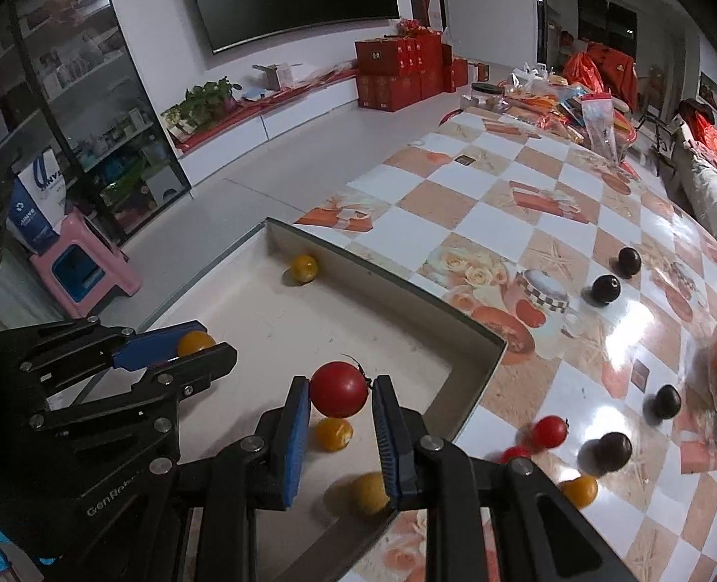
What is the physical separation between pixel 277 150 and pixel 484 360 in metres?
1.813

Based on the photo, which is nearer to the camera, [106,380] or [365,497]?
[365,497]

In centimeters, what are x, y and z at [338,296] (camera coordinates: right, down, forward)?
(-1.5, 0.4, 22.6)

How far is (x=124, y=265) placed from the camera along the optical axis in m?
1.017

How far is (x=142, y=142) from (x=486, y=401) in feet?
5.623

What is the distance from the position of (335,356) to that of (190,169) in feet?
5.386

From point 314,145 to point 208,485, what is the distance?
1.824 metres

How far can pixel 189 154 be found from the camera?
1.326 m

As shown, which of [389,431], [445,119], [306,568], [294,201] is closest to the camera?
[389,431]

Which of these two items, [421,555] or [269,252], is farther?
[269,252]

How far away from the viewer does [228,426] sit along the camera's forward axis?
167 millimetres

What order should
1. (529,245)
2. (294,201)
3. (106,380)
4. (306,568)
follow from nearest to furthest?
(306,568) < (106,380) < (529,245) < (294,201)

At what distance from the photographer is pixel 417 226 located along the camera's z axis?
0.897ft

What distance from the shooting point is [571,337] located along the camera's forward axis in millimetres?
187

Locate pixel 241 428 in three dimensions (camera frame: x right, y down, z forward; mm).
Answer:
(-73, 86, 167)

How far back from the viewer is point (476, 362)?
17.5 centimetres

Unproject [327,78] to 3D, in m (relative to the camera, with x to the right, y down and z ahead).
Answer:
(-0.180, -1.444, 1.694)

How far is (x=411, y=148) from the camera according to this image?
0.372 metres

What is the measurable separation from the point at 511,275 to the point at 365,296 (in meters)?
0.122

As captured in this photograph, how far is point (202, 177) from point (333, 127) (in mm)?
885

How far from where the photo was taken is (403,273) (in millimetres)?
239

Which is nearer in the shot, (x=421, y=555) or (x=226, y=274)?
(x=421, y=555)

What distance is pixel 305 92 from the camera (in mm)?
1627
